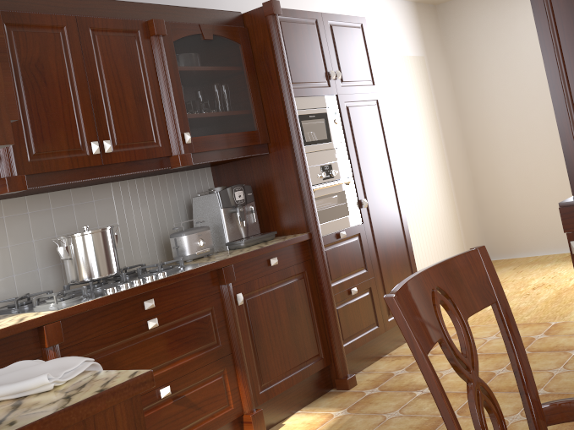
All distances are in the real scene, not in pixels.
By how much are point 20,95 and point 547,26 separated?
7.00ft

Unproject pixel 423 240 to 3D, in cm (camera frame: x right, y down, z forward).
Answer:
(110, 20, 605)

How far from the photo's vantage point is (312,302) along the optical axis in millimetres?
3879

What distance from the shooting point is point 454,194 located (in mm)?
6609

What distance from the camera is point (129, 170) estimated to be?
10.6ft

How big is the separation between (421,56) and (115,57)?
3863 mm

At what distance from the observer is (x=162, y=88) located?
3.39 metres

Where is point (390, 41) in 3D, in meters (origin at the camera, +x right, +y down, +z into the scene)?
(0.87, -1.44, 6.08)

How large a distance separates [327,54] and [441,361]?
1819mm

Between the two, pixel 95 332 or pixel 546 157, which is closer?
pixel 95 332

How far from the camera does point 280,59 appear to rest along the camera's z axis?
3.82 meters

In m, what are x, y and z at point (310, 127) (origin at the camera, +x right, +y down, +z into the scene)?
(0.13, -0.48, 4.07)

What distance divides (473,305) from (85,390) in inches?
27.4

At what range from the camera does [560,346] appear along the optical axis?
382 cm

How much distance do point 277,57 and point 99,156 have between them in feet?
3.86

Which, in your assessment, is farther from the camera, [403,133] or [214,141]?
[403,133]

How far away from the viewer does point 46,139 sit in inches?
114

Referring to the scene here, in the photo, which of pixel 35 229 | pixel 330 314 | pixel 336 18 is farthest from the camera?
pixel 336 18

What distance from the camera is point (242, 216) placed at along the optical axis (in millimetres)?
3782

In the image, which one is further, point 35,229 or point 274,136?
point 274,136

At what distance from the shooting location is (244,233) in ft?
12.7

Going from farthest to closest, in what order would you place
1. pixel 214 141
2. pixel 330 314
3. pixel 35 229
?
pixel 330 314 > pixel 214 141 > pixel 35 229

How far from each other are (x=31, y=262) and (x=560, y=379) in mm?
2369
